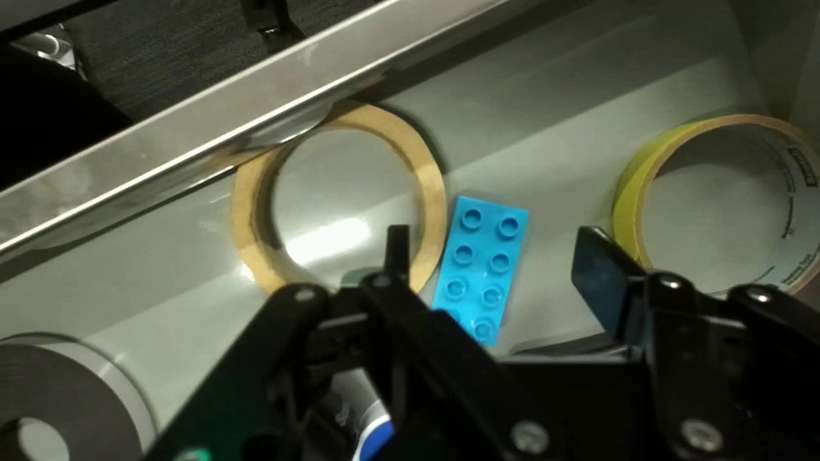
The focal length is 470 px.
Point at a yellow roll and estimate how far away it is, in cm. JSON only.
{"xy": [628, 186], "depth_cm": 24.3}
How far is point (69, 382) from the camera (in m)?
0.27
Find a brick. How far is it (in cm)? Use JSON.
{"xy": [482, 262], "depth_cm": 25.4}
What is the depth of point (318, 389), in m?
0.12
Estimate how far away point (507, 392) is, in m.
0.07
